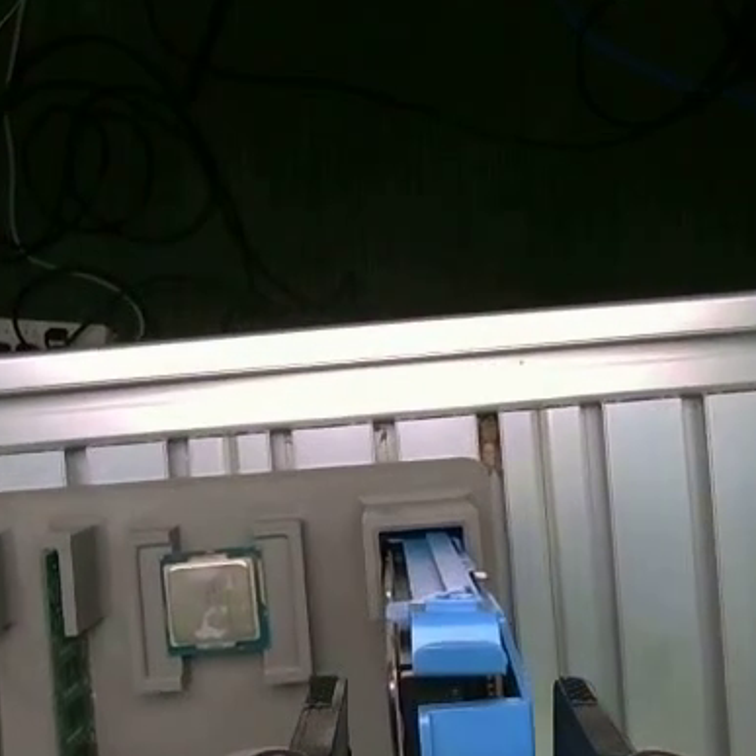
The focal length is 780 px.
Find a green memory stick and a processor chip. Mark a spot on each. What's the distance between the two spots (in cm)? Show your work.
Green memory stick: pixel (65, 672), depth ≈ 26.8 cm
Processor chip: pixel (210, 602), depth ≈ 27.7 cm
Offset in the image plane ≈ 5.4 cm
Depth offset = 27.7 − 26.8 = 0.9 cm
Total distance = √(offset in the image plane² + depth offset²) = √(5.4² + 0.9²) = 5.5 cm
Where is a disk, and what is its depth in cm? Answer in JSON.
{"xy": [469, 751], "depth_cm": 13.9}
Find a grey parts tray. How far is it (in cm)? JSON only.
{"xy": [311, 497], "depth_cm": 28.9}
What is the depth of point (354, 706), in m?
0.288
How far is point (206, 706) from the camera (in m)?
0.288
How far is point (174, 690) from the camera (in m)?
0.280
